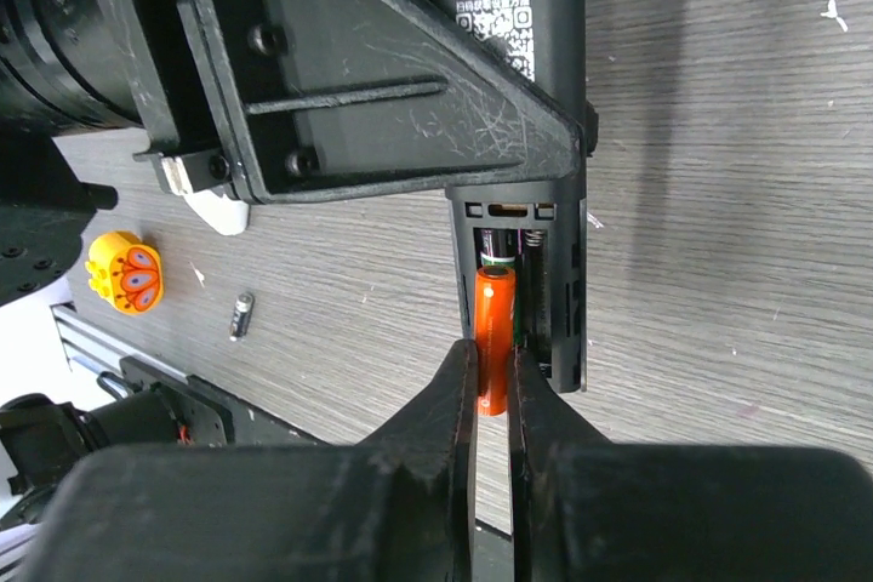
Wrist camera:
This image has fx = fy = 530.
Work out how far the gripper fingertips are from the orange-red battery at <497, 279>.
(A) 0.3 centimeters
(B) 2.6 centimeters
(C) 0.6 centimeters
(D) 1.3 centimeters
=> (B) 2.6 centimeters
